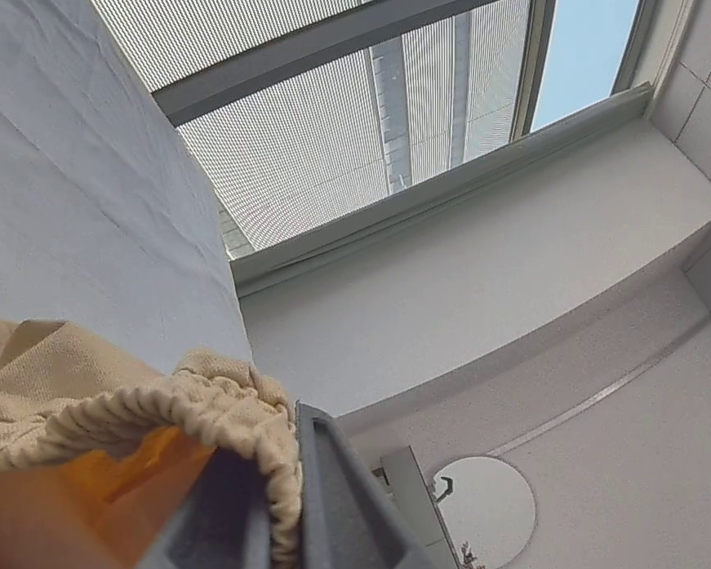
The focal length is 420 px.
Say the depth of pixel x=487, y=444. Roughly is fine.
It's about 249 centimeters away.
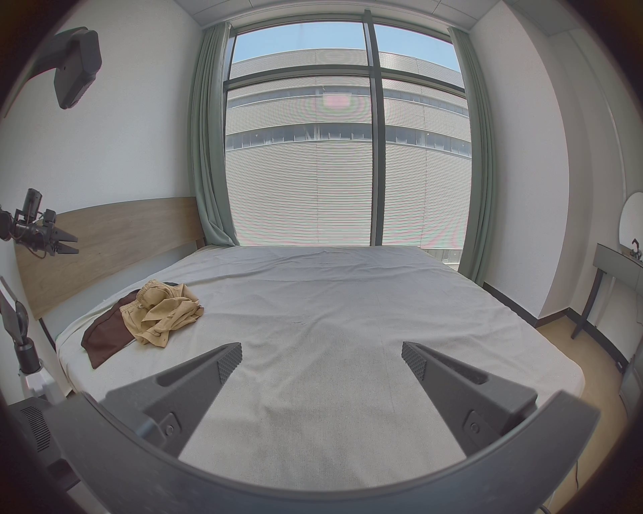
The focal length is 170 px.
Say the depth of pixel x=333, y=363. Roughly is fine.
It's about 37 centimeters away.
